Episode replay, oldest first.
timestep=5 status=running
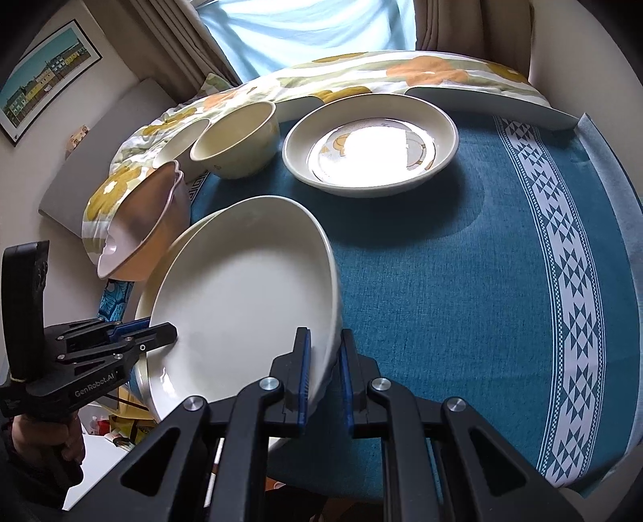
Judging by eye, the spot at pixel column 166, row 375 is 157 mm from the camera.
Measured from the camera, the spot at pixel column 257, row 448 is 50 mm away.
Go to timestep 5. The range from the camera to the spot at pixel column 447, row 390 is 128 mm.
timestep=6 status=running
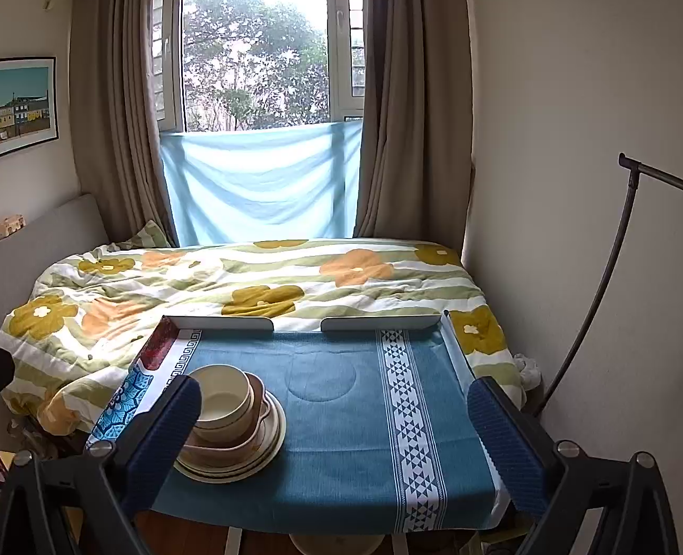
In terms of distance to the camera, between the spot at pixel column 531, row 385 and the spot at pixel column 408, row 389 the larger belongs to the spot at pixel column 531, row 385.
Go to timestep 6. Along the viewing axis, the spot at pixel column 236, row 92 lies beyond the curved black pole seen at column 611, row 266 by 1086 mm.
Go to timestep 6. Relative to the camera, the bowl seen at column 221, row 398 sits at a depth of 449 mm.
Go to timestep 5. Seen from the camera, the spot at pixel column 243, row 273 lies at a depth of 177 mm.
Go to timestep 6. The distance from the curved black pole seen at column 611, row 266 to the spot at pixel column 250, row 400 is 636 mm.
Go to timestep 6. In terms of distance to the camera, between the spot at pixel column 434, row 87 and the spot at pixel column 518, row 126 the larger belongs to the spot at pixel column 434, row 87.
